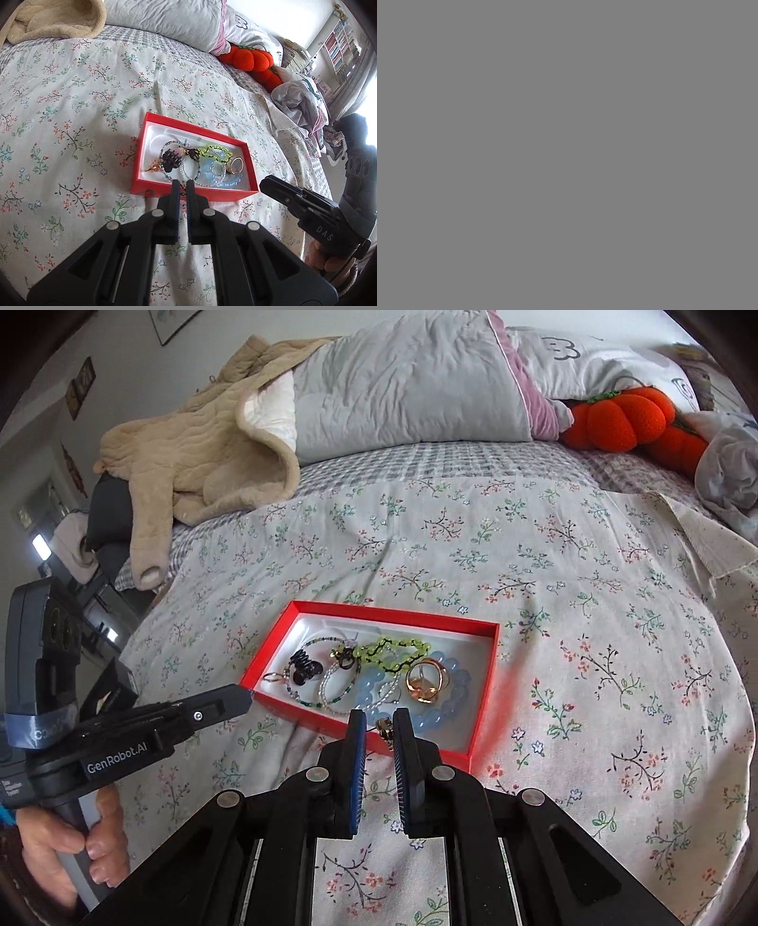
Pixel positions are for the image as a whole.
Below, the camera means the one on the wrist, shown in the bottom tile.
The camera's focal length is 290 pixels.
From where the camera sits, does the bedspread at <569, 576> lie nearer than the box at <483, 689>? no
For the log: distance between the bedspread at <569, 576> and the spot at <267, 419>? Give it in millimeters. about 708 mm
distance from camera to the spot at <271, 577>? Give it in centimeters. about 42.3 cm
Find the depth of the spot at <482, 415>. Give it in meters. about 0.444 m
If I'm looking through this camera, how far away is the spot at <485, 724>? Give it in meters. about 0.198 m
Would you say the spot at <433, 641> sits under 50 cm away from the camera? yes
